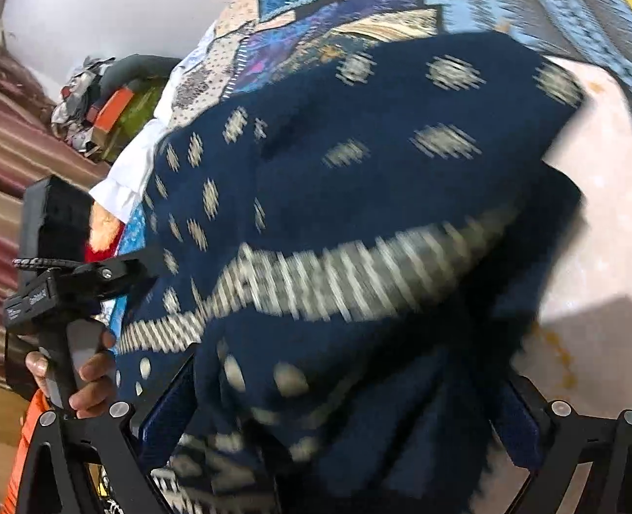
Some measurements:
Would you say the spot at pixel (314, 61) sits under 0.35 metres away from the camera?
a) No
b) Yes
b) Yes
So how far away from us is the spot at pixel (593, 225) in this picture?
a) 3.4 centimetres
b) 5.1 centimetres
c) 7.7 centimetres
c) 7.7 centimetres
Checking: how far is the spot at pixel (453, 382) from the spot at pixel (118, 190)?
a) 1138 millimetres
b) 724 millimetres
b) 724 millimetres
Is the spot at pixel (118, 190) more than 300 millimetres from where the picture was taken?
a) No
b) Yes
b) Yes
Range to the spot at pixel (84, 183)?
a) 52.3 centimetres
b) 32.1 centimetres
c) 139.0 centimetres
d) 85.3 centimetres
c) 139.0 centimetres
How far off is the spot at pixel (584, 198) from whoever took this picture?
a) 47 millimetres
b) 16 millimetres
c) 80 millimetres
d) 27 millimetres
c) 80 millimetres
